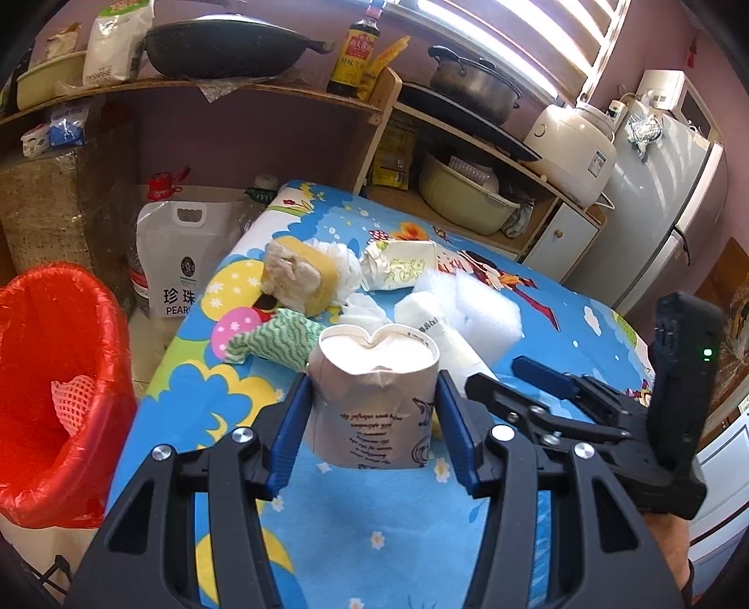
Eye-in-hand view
Q1. With the gripper opened to 7 centimeters, will the dented paper cup at (370, 419) fit between the fingers? Return a boolean.
A1. true

Q2. Which of the cartoon-print cloth and the rice cooker is at the greater distance from the camera?
A2. Probably the rice cooker.

Q3. Measure how far the cartoon-print cloth at (349, 538) and the rice cooker at (578, 155) are from each other.
A3. It's about 84.8 centimeters.

